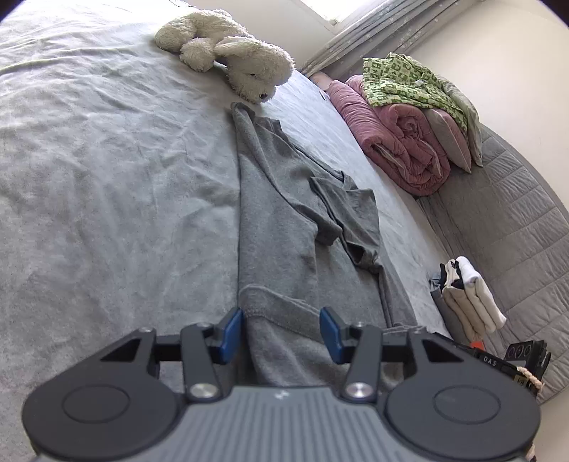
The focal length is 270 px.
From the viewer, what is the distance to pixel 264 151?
334mm

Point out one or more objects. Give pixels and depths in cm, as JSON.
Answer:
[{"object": "grey T-shirt", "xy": [285, 213], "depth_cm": 27.0}, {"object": "white plush dog", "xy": [228, 50], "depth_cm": 34.5}, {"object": "grey bedsheet", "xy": [107, 178], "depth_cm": 15.4}]

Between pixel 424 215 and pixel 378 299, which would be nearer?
pixel 378 299

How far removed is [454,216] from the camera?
102.7 cm

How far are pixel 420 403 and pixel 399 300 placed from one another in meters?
0.350

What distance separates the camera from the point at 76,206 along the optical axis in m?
0.128

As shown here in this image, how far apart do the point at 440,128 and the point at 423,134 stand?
0.085 m

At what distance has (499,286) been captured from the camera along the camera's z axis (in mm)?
765

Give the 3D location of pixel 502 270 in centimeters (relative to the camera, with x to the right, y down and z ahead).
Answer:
(88.0, 8.3, 77.8)

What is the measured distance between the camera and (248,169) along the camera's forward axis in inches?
10.83

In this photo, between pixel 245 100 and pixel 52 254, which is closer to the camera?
pixel 52 254

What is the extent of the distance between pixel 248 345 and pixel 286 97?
2.252 ft

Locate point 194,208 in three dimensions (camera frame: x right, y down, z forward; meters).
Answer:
(-0.068, -0.033, 0.202)

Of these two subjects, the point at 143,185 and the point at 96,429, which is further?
the point at 143,185

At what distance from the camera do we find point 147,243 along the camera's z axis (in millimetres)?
155

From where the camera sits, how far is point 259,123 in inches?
15.11

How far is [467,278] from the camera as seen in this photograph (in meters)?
0.502

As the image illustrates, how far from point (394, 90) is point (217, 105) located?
2.985ft
